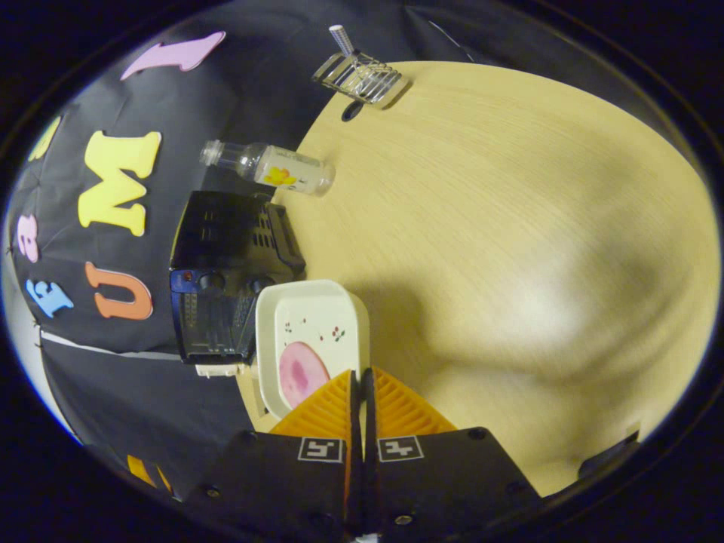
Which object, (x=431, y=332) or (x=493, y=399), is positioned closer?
(x=493, y=399)

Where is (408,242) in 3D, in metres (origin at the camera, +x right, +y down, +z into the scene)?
(0.043, -0.031, 0.219)

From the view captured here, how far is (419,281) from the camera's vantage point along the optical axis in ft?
0.673

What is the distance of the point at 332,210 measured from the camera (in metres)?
0.325

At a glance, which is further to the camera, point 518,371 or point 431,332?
point 431,332

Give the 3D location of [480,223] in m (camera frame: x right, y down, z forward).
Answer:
(0.090, -0.042, 0.165)

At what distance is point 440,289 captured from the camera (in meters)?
0.188

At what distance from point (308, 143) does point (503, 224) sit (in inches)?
17.55

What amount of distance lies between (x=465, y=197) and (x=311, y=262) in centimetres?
24.7

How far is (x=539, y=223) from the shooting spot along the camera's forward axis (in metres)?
0.128

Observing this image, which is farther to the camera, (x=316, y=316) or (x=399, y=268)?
(x=399, y=268)

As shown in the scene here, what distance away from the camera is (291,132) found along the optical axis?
19.83 inches

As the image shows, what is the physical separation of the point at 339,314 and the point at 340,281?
12.4 cm

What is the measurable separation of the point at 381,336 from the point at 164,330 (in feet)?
3.248

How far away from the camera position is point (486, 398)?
139 mm

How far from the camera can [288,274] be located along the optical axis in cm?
33.5

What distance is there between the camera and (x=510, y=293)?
0.468 ft
